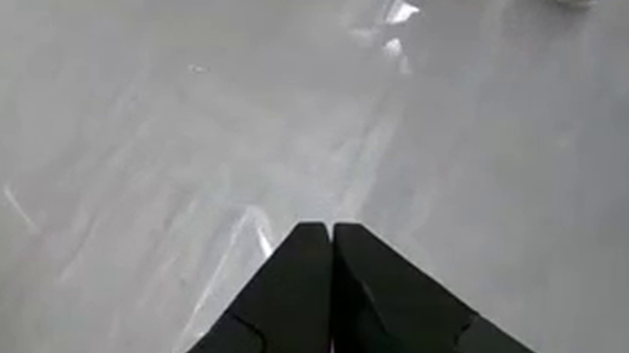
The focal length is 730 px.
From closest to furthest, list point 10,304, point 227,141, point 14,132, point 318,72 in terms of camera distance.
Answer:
1. point 10,304
2. point 14,132
3. point 227,141
4. point 318,72

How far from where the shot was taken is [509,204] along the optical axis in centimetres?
39.5

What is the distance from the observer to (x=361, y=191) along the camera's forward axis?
14.56 inches

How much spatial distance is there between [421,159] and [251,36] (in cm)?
11.3

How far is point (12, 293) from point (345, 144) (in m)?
0.177

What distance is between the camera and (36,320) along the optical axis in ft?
0.969

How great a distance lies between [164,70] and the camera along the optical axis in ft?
1.192

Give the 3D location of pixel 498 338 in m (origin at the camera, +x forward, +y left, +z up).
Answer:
(0.071, -0.017, -0.015)

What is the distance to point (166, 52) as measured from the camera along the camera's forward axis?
1.208 feet

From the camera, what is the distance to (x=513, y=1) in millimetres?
464

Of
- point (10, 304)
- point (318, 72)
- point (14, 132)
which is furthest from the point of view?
point (318, 72)

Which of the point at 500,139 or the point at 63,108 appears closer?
the point at 63,108

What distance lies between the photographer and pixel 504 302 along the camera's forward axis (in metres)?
0.369

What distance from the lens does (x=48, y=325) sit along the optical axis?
29.6 cm

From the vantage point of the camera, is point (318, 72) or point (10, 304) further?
point (318, 72)

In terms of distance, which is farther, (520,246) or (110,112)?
(520,246)

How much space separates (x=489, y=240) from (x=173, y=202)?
0.163 meters

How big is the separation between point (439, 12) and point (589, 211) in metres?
0.144

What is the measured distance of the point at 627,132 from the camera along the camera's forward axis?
17.49 inches

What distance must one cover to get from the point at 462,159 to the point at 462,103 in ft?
0.120

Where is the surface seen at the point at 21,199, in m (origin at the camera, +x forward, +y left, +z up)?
(0.313, 0.130, -0.010)

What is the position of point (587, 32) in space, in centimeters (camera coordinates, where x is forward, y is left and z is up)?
(47.2, -17.5, 9.3)

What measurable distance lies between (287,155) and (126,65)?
9.3 cm
